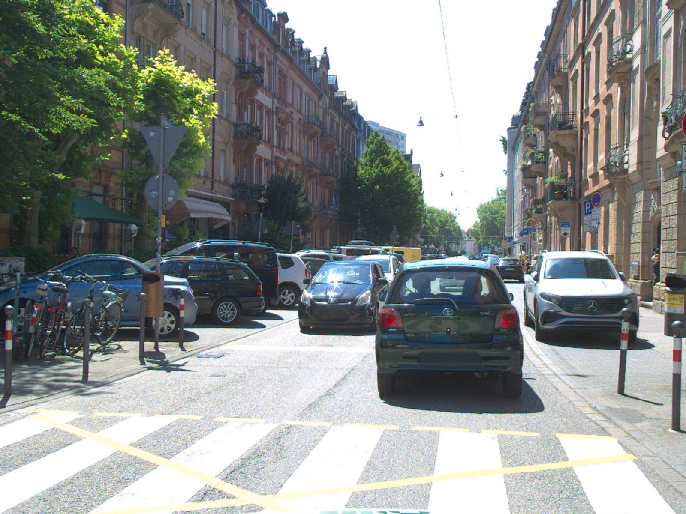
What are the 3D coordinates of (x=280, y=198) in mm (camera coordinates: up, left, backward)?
(3585, 4058, -44888)

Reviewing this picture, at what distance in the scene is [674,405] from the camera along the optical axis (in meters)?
7.00

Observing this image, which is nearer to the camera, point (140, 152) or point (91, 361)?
point (91, 361)

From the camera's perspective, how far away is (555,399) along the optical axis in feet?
24.8

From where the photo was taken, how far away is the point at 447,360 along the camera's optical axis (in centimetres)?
720

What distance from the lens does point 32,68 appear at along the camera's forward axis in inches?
428

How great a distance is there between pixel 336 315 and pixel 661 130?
446 inches

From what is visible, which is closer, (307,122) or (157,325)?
(157,325)

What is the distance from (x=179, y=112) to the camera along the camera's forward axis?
81.7ft

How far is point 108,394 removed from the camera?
798 centimetres

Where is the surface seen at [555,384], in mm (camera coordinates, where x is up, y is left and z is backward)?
(-1493, -2606, -8530)

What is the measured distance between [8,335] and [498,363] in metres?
7.90

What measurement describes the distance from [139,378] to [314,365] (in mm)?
2587

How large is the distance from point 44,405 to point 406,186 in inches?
2623

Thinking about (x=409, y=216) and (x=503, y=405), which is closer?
(x=503, y=405)

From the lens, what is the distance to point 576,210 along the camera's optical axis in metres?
35.9

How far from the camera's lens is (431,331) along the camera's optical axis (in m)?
7.34

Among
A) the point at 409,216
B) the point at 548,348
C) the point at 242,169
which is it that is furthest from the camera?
the point at 409,216

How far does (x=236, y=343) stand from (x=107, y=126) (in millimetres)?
6209

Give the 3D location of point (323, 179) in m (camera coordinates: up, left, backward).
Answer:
(6.73, 1.73, -63.11)

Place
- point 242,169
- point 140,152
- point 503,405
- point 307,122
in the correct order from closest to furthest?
point 503,405 < point 140,152 < point 242,169 < point 307,122

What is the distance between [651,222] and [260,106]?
31032 mm

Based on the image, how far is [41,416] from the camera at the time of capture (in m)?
6.91
